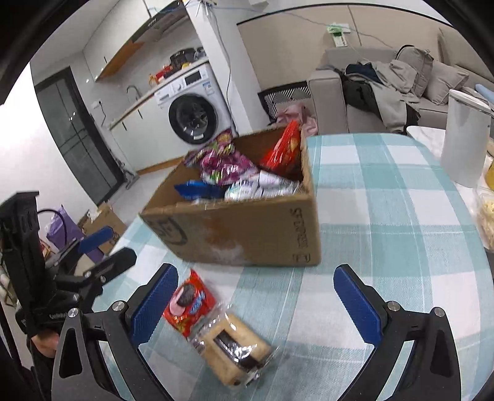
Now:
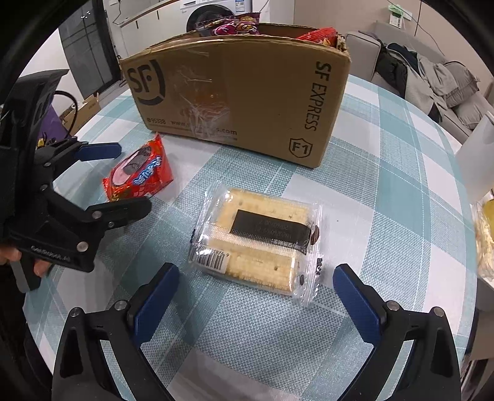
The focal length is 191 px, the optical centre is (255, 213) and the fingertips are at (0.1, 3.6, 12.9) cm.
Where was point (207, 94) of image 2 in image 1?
[220, 240]
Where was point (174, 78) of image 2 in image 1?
[191, 229]
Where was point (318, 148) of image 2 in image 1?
[315, 254]
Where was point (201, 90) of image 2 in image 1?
[215, 236]
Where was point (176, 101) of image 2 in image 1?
[198, 243]
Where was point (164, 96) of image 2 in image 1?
[187, 240]
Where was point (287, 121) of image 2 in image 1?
[285, 246]
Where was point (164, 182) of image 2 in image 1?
[211, 307]
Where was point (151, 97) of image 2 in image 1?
[176, 241]
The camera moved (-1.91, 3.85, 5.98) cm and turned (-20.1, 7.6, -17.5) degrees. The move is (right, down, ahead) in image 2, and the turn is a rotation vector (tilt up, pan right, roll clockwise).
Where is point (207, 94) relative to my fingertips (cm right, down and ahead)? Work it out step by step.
Match in image 1: (220, 240)
Lens distortion: too large to triangulate
Estimated depth ≈ 12.5 cm
Right of the camera ≈ -3.8 cm
Down from the camera ≈ -9.4 cm
From the fingertips = (right, down, depth) − fingertips = (-3.8, -9.4, 12.5) − (0.1, 3.6, 12.9) = (-3.9, -13.0, -0.4) cm
If I closed now, would that point be between the fingertips? no
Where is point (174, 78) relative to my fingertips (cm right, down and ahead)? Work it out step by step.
Match in image 1: (191, 229)
Lens distortion: too large to triangulate
Estimated depth ≈ 11.8 cm
Right of the camera ≈ -6.8 cm
Down from the camera ≈ -11.3 cm
From the fingertips = (right, down, depth) − fingertips = (-6.8, -11.3, 11.8) − (0.1, 3.6, 12.9) = (-6.9, -14.9, -1.1) cm
If I closed now, would that point be between the fingertips? no
